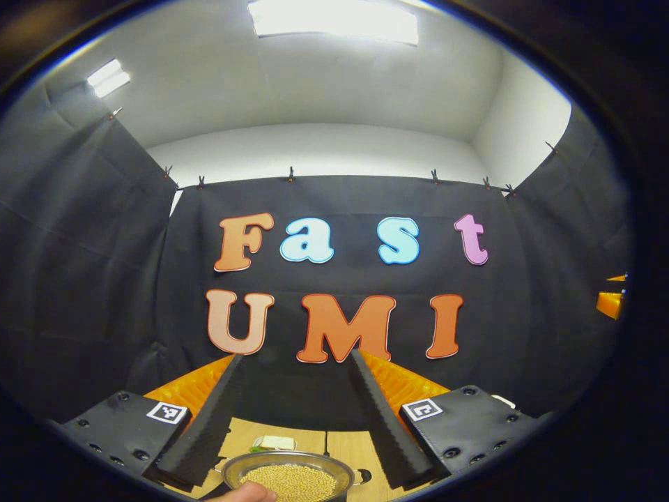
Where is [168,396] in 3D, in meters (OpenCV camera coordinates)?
(-0.073, 0.080, 0.061)

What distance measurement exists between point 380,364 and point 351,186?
1.098m

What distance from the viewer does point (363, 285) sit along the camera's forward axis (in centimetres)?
86.8

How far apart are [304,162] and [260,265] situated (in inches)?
55.93

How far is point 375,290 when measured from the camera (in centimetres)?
85.9

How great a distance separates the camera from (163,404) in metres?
0.049

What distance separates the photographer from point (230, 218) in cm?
102.4

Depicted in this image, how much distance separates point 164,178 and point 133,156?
341mm

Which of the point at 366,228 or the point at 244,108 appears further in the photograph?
the point at 244,108

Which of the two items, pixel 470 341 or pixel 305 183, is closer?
pixel 470 341

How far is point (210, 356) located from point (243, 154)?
6.778 ft

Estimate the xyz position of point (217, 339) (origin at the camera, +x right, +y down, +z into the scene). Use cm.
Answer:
(-46.0, 41.9, 75.1)

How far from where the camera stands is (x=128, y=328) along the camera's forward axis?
0.554 meters

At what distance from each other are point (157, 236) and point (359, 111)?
2.415m

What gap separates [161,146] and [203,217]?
7.839ft

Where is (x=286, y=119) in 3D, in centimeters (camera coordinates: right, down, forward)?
(-47.6, -174.8, 213.9)

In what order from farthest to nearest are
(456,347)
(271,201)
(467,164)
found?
(467,164)
(271,201)
(456,347)

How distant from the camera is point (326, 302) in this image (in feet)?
2.735

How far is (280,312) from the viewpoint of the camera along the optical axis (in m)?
0.815

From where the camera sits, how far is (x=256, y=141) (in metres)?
2.023

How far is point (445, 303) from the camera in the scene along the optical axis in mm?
832

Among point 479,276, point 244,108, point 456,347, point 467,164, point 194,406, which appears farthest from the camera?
point 467,164

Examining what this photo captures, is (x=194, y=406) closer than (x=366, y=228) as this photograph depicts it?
Yes
